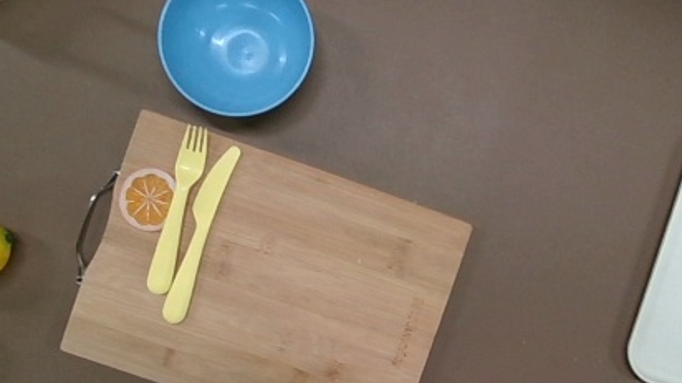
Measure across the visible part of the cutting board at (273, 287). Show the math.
Actual size ≈ 32.3 cm
Edges: (104, 229), (432, 341)
Size in the image = sqrt((432 - 104)^2 + (341 - 229)^2) = 347 px
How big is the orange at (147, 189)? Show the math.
Actual size ≈ 5.7 cm
Edges: (139, 227), (152, 167)
Size in the image = sqrt((152 - 139)^2 + (227 - 167)^2) = 61 px
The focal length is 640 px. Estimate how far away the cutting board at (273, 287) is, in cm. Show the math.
Distance = focal length * actual size / size in the image = 640 * 32.3 / 347 = 59.6 cm
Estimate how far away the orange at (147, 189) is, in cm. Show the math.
Distance = focal length * actual size / size in the image = 640 * 5.7 / 61 = 59.8 cm
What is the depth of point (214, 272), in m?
0.599
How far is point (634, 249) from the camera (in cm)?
64.0
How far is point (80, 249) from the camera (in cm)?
60.3
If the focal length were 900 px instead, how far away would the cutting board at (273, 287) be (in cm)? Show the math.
Distance = focal length * actual size / size in the image = 900 * 32.3 / 347 = 83.8 cm
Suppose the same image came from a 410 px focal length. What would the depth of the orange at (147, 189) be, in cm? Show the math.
Distance = focal length * actual size / size in the image = 410 * 5.7 / 61 = 38.3 cm
